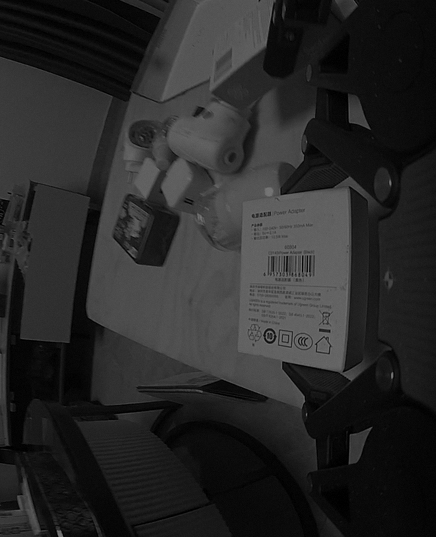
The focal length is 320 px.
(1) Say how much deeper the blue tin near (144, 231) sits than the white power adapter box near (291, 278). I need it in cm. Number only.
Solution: 18.2
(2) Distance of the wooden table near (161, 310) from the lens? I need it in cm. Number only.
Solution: 32.3
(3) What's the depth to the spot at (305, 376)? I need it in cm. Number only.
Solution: 11.8
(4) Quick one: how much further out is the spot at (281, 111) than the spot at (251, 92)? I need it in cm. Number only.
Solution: 4.8
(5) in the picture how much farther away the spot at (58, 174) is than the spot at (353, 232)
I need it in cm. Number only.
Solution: 142.8
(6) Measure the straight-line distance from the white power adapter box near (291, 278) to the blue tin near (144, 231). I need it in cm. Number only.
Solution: 21.2
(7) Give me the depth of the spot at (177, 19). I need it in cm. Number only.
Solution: 39.6
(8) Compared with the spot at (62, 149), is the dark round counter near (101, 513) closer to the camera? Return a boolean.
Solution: true
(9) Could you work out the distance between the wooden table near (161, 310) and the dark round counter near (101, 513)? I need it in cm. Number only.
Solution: 25.4
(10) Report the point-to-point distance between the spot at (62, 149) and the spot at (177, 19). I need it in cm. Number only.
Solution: 141.6
